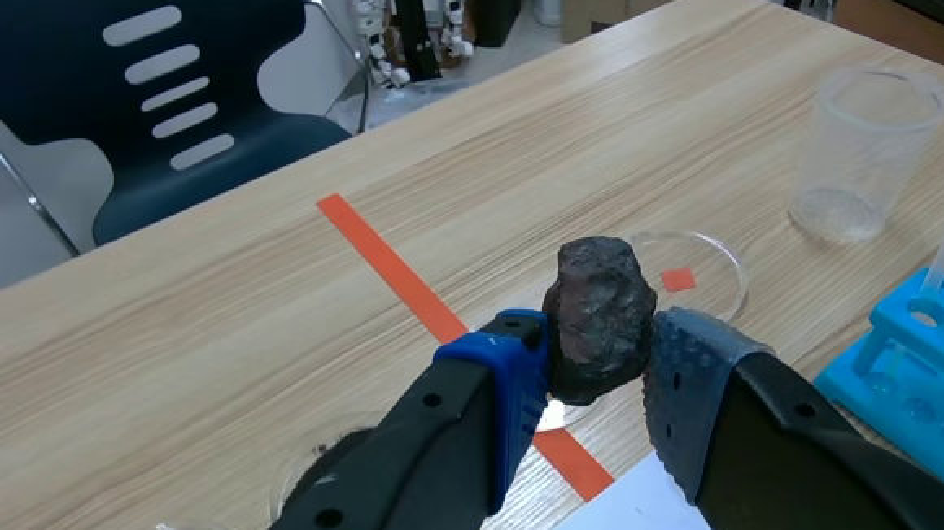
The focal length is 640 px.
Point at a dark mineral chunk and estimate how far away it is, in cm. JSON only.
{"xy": [598, 304], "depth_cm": 13.5}
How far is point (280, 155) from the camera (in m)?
1.037
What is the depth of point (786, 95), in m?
0.562
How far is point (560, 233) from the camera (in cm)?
45.5
